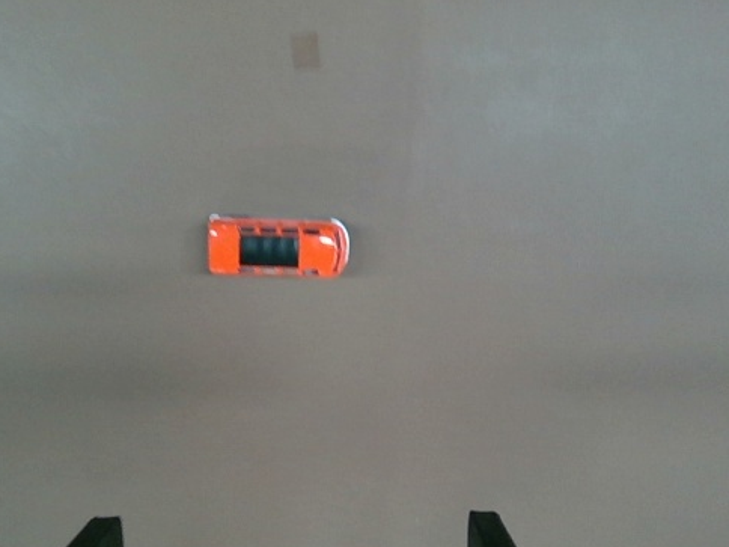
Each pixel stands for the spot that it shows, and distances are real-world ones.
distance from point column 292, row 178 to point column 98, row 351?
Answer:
I get 24.8 cm.
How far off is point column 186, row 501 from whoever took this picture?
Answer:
Estimated at 57.9 cm.
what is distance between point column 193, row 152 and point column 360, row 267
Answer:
Roughly 18.1 cm in a straight line.
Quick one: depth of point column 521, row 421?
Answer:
Depth: 59.1 cm.
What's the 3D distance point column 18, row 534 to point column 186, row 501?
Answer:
roughly 17.9 cm
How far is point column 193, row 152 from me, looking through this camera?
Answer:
51.3 cm.
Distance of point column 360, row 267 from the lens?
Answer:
It's roughly 54.5 cm from the lens.
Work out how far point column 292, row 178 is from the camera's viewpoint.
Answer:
I'd say 52.4 cm.
